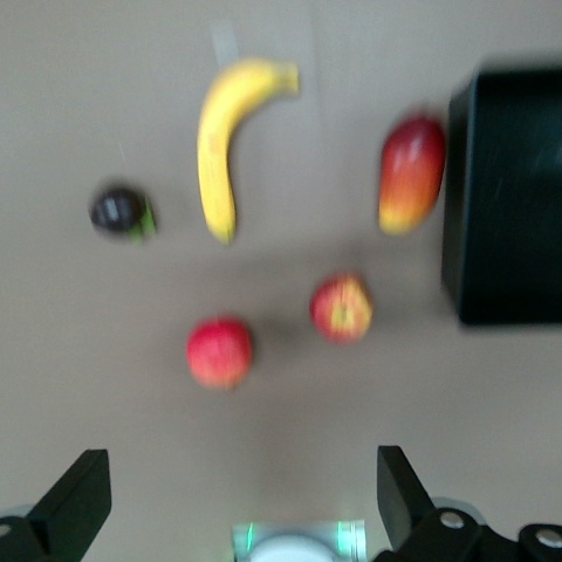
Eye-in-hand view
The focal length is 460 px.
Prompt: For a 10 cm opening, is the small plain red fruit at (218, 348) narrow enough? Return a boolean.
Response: True

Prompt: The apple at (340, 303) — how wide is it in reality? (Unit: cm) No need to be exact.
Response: 7 cm

